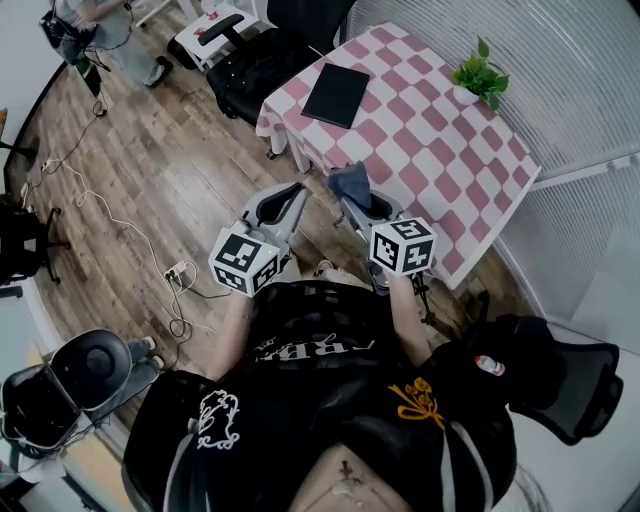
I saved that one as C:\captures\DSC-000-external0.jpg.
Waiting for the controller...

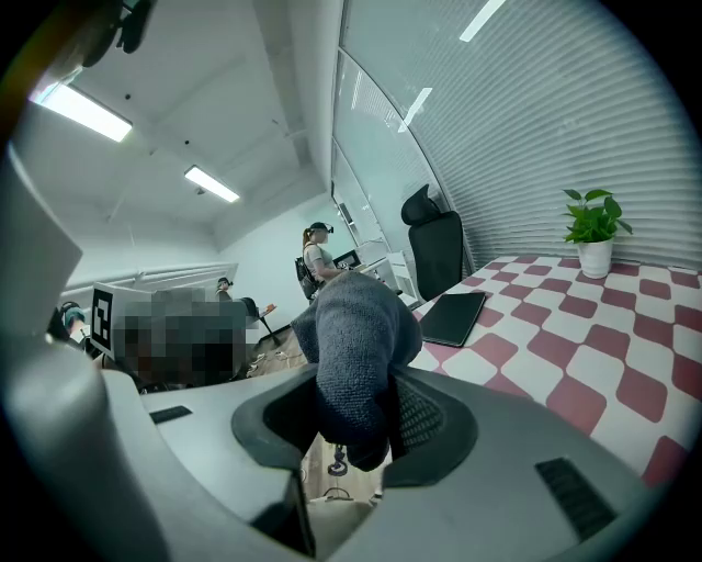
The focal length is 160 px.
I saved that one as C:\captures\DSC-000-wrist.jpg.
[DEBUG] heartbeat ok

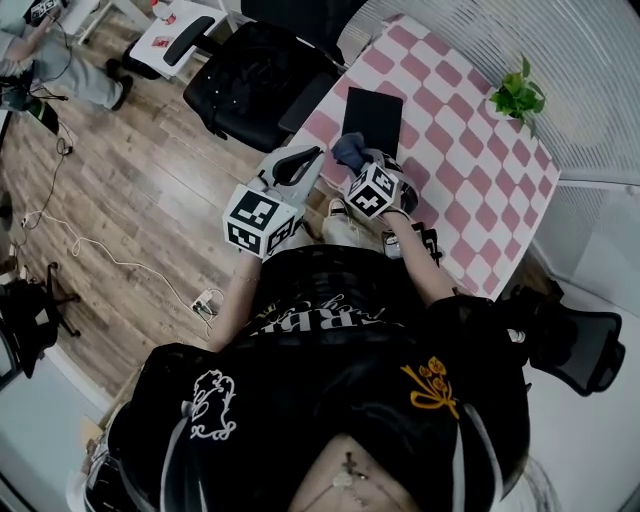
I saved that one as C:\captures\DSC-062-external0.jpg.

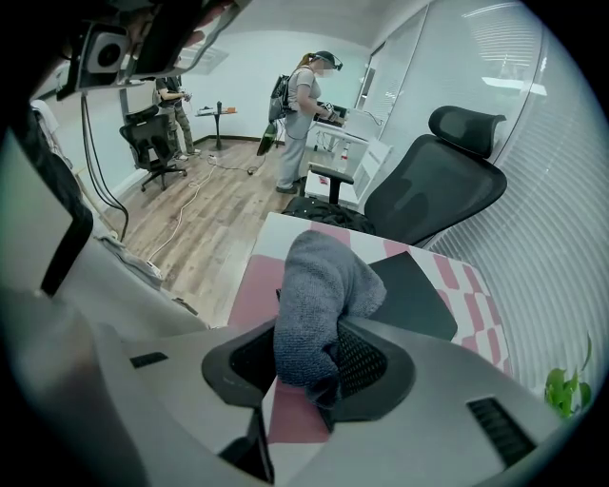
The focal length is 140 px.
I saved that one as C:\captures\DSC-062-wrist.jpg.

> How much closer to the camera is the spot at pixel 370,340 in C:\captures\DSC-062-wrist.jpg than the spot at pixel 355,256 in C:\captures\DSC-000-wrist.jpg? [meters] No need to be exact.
2.2 m
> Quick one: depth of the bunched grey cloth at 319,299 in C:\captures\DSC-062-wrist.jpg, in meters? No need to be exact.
0.1 m
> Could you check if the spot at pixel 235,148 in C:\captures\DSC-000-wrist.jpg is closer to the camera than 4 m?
yes
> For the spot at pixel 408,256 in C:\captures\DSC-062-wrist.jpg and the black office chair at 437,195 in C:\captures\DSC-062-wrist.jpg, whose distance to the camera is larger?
the black office chair at 437,195 in C:\captures\DSC-062-wrist.jpg
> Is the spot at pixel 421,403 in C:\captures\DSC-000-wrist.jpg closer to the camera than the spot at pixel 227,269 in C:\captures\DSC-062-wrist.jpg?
yes
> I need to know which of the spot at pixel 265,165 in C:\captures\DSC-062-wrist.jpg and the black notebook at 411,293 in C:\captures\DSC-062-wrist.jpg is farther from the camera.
the spot at pixel 265,165 in C:\captures\DSC-062-wrist.jpg
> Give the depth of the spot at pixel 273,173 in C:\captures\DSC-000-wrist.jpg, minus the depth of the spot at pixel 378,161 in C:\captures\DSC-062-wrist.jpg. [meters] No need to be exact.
2.3 m
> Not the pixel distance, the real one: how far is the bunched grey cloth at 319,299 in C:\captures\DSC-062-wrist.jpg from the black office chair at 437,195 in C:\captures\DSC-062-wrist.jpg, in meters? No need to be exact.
0.5 m
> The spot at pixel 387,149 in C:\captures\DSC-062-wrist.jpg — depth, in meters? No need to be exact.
0.7 m
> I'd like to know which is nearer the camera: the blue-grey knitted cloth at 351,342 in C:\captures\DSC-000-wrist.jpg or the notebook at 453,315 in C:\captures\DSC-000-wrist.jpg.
the blue-grey knitted cloth
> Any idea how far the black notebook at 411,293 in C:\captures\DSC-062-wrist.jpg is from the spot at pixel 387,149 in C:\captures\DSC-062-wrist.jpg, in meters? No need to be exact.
0.9 m
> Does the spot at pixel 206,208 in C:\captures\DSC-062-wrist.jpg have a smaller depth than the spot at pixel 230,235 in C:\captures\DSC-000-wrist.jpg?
yes
